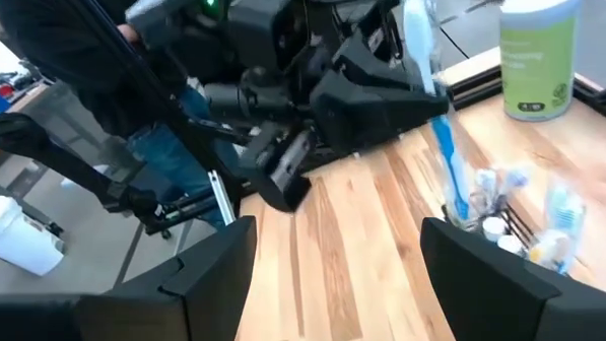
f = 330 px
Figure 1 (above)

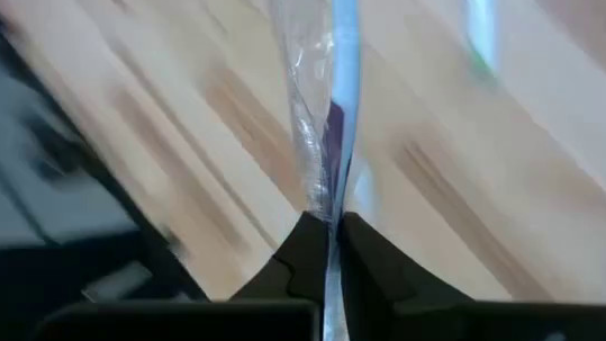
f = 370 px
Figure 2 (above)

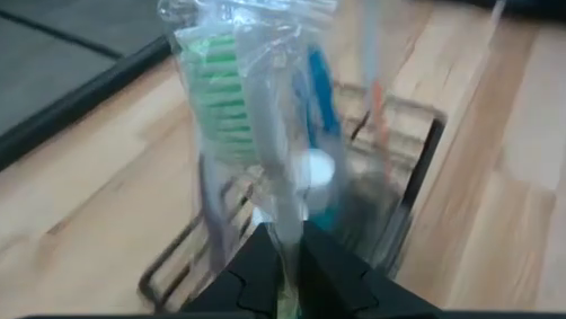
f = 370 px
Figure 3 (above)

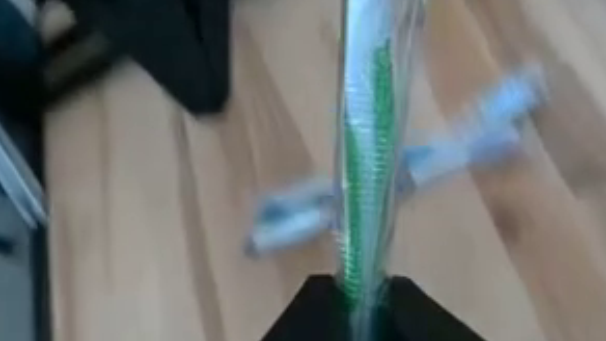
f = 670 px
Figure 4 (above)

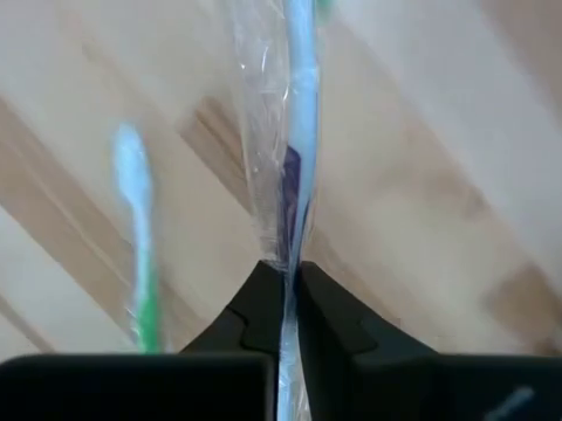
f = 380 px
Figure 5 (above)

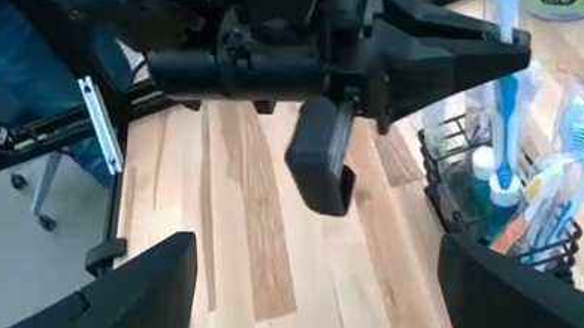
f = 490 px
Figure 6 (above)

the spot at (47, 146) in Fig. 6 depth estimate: 82.1 cm.
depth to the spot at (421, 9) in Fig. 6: 25.1 cm.
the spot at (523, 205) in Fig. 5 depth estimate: 17.8 cm.
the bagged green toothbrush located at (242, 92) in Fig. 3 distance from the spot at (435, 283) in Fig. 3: 21.7 cm.
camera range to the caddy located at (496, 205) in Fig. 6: 41.0 cm.
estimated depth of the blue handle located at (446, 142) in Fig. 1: 22.2 cm.
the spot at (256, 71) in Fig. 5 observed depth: 16.3 cm.
